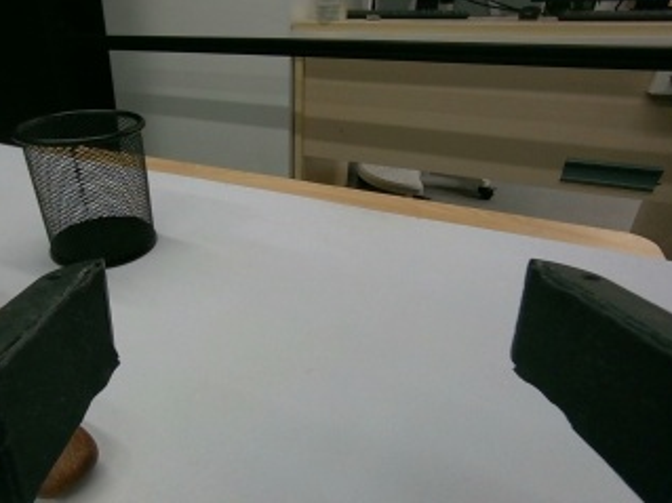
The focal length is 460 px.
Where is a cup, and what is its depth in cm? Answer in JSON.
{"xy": [83, 150], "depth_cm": 29.6}
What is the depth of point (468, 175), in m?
1.382
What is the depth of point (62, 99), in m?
1.526
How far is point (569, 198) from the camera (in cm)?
192.8
